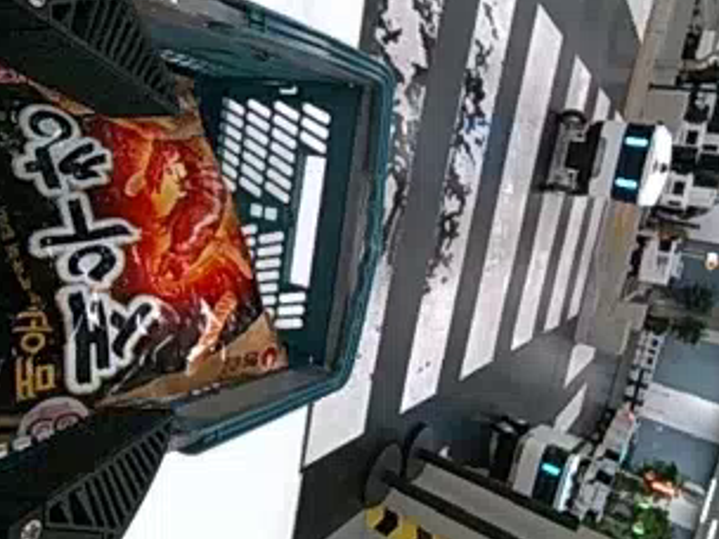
Roughly how far is the crate located at x=370, y=218 from the spot at pixel x=682, y=287 in the actual scene?
A: 10.6 m
B: 15.2 m
Answer: B
Based on this photo, what's the distance between the spot at pixel x=497, y=247 and the bag located at x=162, y=230?
A: 3.1 m
B: 1.5 m
C: 1.0 m
D: 2.1 m
Answer: A
depth check: the bag located at x=162, y=230 vs the spot at pixel x=538, y=469, which is farther
A: the bag located at x=162, y=230
B: the spot at pixel x=538, y=469
Answer: B
Need to know the nearer one: the crate located at x=370, y=218 or the spot at pixel x=575, y=133.
A: the spot at pixel x=575, y=133
B: the crate located at x=370, y=218
Answer: B
Camera-to-spot at pixel x=497, y=247 range?
A: 3.2 m
B: 1.6 m
Answer: A
is the camera less than 8.2 m away from the spot at pixel x=547, y=497
A: Yes
B: No
Answer: A
What's the camera's distance to the spot at pixel x=559, y=83?
A: 3.4 m
B: 11.9 m
C: 6.4 m
D: 1.8 m
Answer: A
